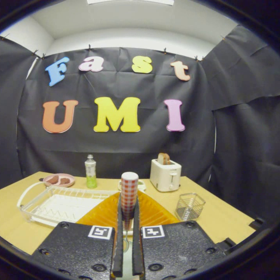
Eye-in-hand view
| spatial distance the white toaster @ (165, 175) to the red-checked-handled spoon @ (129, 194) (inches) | 21.6 |
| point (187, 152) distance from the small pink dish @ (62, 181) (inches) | 37.7 |
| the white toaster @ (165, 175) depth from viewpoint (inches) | 23.6 |
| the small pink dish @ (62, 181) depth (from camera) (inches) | 23.5 |
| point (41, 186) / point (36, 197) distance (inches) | 11.2 |
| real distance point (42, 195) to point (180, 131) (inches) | 40.1 |
